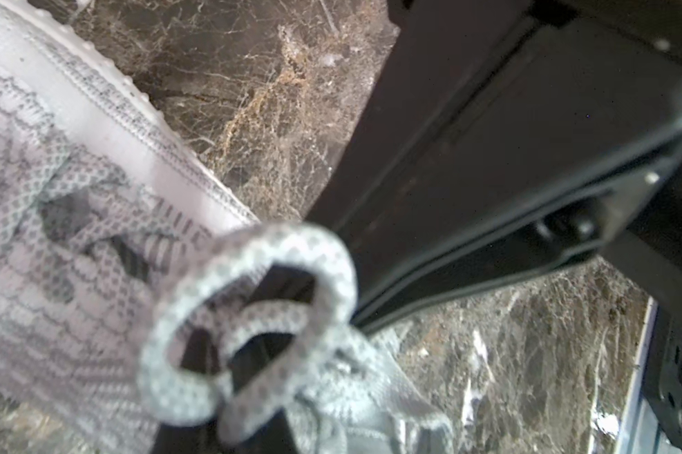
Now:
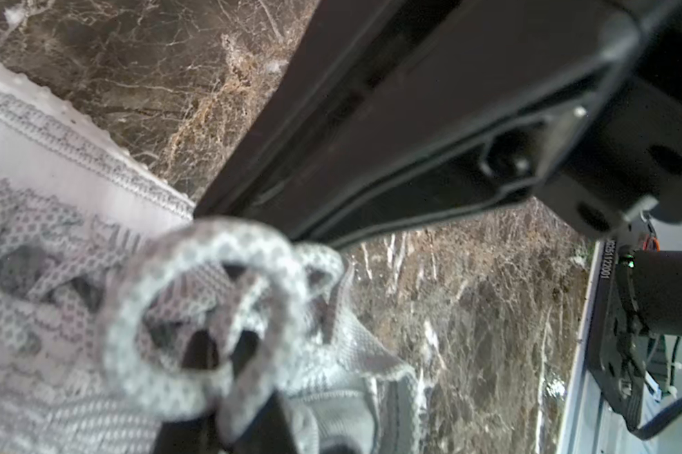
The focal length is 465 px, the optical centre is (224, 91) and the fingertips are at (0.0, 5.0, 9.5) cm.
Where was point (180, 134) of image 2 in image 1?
[235, 122]
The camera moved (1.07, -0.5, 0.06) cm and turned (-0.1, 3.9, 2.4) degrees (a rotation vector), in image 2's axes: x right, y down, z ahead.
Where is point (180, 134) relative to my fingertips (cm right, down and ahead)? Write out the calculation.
Same point in image 1: (235, 122)
Lens distortion: small
Without the rotation = (235, 122) rotated by (0.1, -3.9, -2.4) degrees = (205, 121)
Parallax in x = 205 - 180 = 25 px
Pixels from centre = 205 - 224 = -19 px
Depth = (focal length · move right - pixels from centre · move ahead) / parallax = (465 · 1.07 - (-19) · 0.06) / 25 = (497.55 - (-1.14)) / 25 = 498.69 / 25 = 19.9 cm
Right of the camera = (x - centre x) · depth / focal length = (180 - 224) · 19.9 / 465 = -1.9 cm
Down from the camera = (y - centre y) · depth / focal length = (134 - 91) · 19.9 / 465 = 1.8 cm
Offset = (right, down, depth) - fingertips = (-1.9, 1.8, 19.9) - (0.0, 5.0, 9.5) = (-1.9, -3.2, 10.4) cm
Between the fingers? no
